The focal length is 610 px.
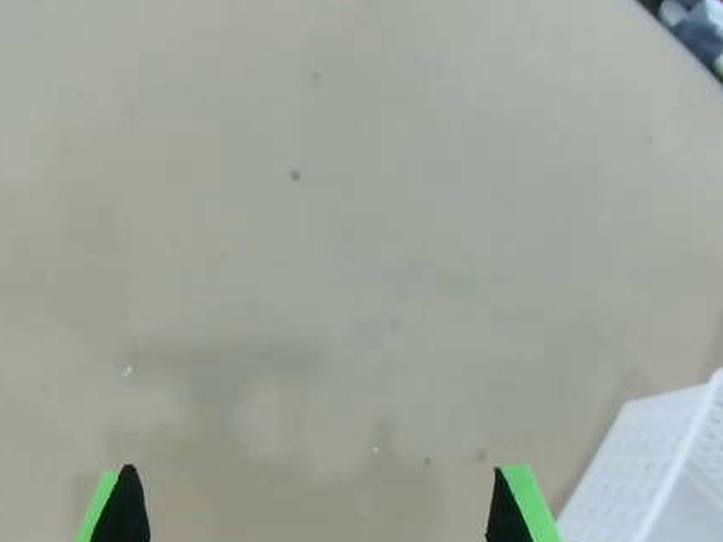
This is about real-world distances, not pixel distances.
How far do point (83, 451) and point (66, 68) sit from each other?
177 millimetres

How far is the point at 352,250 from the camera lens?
27.4cm

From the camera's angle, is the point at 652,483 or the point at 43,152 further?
the point at 43,152

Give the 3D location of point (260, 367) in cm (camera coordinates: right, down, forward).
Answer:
(-4.2, 4.0, 25.4)

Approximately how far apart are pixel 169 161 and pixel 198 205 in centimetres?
2.5

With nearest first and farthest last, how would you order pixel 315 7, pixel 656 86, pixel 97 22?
pixel 97 22 < pixel 315 7 < pixel 656 86

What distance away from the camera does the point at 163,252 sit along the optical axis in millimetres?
254

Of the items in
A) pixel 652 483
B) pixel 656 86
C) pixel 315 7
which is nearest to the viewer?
pixel 652 483

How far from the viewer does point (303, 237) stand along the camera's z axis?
270mm

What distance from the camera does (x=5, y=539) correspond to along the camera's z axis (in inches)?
8.33

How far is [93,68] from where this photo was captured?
10.31 inches

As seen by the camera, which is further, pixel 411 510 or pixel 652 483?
pixel 411 510

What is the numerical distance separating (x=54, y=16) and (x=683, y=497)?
415 mm

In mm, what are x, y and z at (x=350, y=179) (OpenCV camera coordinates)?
(-5, -42, 281)

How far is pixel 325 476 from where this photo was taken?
0.824 ft

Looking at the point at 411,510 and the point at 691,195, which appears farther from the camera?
the point at 691,195

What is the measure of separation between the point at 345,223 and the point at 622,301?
0.153 meters

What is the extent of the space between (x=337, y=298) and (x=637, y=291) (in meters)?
0.165

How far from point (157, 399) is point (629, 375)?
0.232m

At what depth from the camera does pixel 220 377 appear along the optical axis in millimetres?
249

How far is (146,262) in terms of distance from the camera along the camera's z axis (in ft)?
0.824

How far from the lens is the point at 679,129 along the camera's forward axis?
13.49 inches

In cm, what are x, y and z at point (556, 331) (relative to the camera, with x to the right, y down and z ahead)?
(9.6, 2.9, 29.2)
